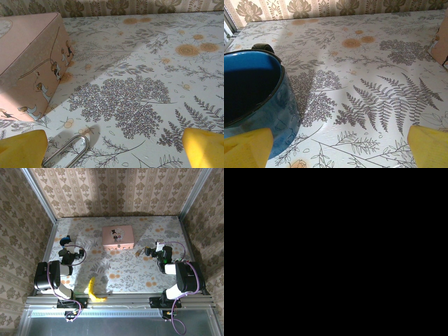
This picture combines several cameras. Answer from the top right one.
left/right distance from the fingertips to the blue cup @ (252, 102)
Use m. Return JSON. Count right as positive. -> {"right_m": -0.102}
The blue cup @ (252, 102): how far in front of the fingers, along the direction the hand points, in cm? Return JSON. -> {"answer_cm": 6.4}
